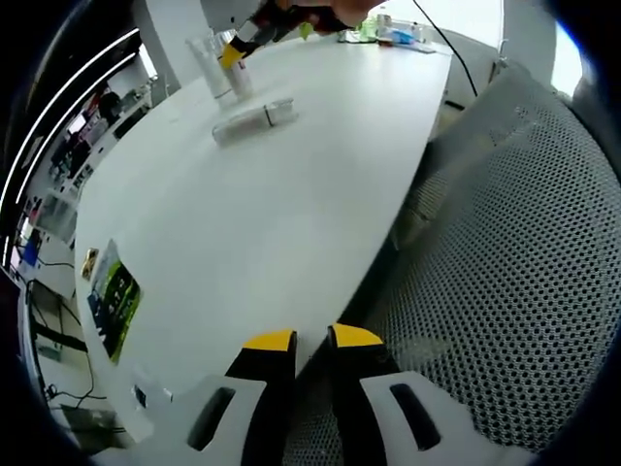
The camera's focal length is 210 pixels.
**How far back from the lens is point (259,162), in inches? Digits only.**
8.5

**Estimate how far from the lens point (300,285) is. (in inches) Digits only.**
5.6

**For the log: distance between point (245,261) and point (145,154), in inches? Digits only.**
16.9

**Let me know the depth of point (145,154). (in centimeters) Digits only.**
32.9

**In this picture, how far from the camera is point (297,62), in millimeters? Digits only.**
471

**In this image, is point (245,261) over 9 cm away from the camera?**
yep

